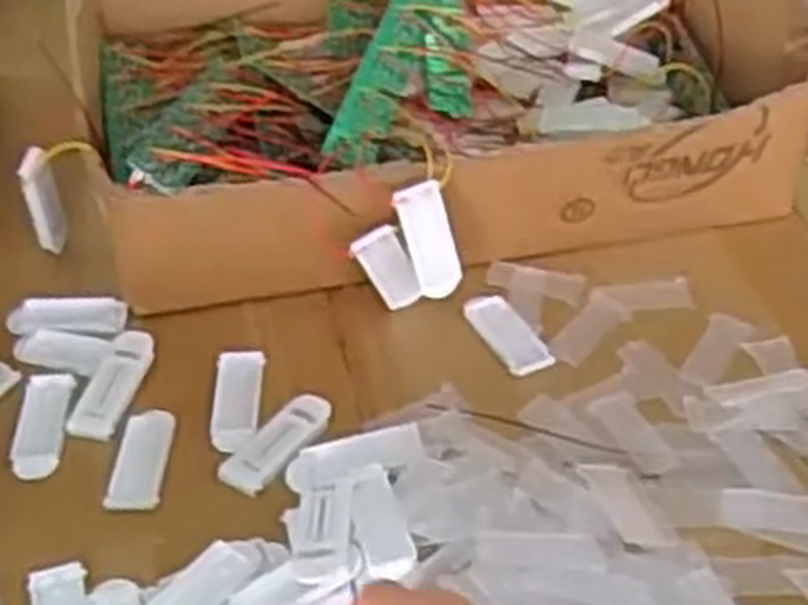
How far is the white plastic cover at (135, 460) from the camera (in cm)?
52.4
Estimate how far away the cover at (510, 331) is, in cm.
57.4
